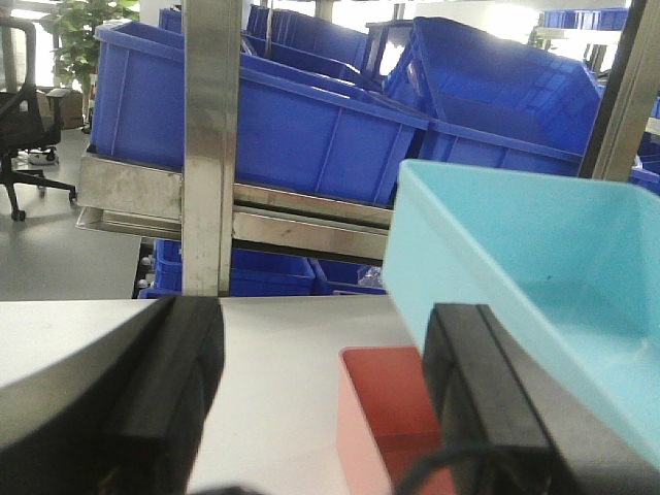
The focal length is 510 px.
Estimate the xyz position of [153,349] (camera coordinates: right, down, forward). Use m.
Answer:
(-0.030, 0.022, 0.093)

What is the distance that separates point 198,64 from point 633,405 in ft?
1.694

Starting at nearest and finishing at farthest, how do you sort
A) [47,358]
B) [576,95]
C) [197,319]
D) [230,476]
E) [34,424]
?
[34,424] → [197,319] → [230,476] → [47,358] → [576,95]

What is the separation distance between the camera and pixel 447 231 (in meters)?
0.314

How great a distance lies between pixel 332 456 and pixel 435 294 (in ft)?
0.787

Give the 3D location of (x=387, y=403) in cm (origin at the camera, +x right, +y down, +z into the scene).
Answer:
(6.5, 17.0, 48.9)

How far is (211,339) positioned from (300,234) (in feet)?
2.067

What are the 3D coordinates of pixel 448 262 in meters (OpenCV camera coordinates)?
(0.079, 0.024, 0.315)

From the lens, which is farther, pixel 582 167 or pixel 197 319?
pixel 582 167

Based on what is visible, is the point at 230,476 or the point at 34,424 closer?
the point at 34,424

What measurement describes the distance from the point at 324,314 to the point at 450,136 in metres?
0.333

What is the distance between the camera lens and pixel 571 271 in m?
0.452

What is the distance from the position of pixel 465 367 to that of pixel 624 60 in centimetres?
82.2

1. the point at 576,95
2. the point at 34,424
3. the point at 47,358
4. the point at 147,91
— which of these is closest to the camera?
the point at 34,424

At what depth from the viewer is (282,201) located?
736 mm

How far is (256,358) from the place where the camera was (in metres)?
0.612

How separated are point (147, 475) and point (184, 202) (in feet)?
1.896

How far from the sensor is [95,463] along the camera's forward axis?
0.246 ft

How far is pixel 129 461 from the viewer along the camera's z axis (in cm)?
7.4

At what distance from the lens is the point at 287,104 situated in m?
0.707

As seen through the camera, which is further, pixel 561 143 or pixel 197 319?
pixel 561 143

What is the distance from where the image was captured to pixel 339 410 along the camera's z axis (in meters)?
0.457

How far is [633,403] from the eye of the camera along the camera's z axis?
353 millimetres
